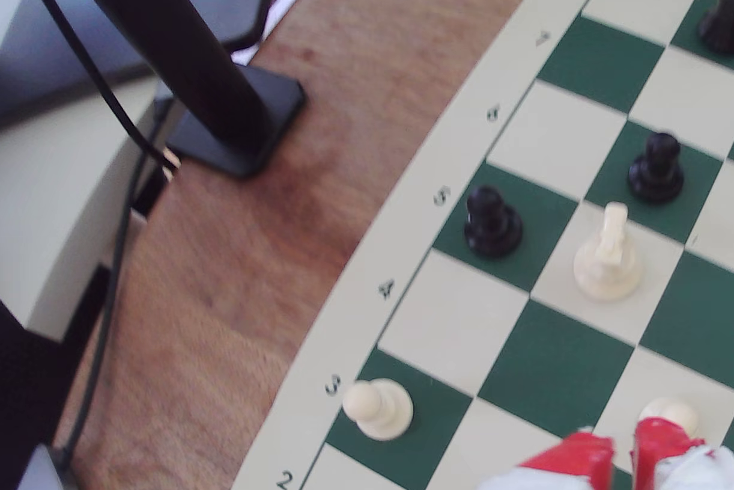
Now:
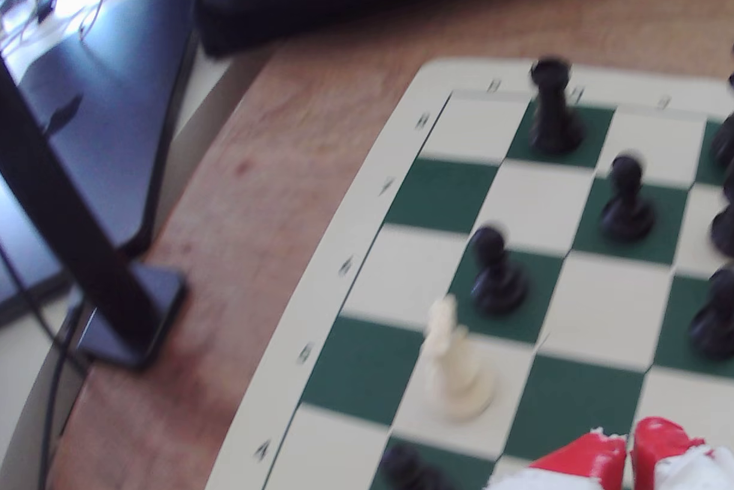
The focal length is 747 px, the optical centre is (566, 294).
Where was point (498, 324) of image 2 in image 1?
[651, 212]
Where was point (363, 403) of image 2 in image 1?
[502, 262]
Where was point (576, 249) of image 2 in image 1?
[733, 158]
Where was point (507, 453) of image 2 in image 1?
[643, 343]
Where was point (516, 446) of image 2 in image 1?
[652, 338]
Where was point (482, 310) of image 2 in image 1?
[634, 193]
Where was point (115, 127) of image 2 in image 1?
out of view
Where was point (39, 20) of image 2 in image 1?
out of view
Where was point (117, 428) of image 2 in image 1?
[205, 242]
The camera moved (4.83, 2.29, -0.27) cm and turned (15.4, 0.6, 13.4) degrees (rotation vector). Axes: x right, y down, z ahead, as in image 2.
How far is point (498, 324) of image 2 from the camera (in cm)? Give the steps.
Match in image 1: (651, 212)
Lens distortion: small
Without the rotation = (651, 212) rotated by (-15.4, -0.6, -13.4) degrees = (646, 396)
Disparity in x = 646 − 498 = 148 px
Pixels from centre = 646 − 566 = 80 px
Depth = (focal length × move right − pixels from centre × move ahead) ÷ disparity = (747 × 4.83 − 80 × (-0.27)) ÷ 148 = (3608.01 − (-21.6)) ÷ 148 = 3629.61 ÷ 148 = 24.5 cm
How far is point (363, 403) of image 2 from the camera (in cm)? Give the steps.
Match in image 1: (502, 262)
Lens distortion: too large to triangulate
Estimated depth ≈ 23.2 cm
